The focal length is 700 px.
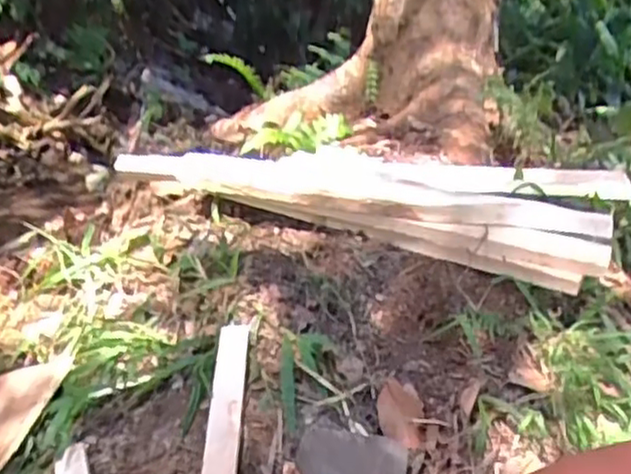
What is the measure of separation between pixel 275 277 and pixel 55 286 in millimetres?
364

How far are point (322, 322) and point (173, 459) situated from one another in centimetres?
27.7

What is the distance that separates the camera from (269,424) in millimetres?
864

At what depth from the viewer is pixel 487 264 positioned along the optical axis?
3.480 ft

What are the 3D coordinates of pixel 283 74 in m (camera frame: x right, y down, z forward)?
(-0.131, -0.672, 2.905)

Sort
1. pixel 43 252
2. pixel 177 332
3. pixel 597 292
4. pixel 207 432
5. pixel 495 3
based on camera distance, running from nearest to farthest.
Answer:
pixel 207 432 → pixel 177 332 → pixel 597 292 → pixel 43 252 → pixel 495 3

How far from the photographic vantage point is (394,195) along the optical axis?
1.15 metres

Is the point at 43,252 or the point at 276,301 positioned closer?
the point at 276,301

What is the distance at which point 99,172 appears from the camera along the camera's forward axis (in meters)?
2.40

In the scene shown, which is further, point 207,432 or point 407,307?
point 407,307

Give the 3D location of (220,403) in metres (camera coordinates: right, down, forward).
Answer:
(-0.117, 0.204, 0.863)

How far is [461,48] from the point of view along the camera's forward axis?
1894 mm

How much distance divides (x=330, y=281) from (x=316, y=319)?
0.242ft

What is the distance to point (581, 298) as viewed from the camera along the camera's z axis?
3.638 feet

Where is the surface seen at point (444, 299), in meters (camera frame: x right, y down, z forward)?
(0.191, 0.092, 1.036)

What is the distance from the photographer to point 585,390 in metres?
0.94

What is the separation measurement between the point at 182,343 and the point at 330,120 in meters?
0.68

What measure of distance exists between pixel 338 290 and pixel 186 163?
1.279 feet

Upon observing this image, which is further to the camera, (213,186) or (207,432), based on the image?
(213,186)

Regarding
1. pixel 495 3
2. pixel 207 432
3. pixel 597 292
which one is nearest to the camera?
pixel 207 432

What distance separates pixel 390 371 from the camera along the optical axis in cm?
93.7

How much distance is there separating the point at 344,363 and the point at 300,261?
0.21 meters

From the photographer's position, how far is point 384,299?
1.04 m
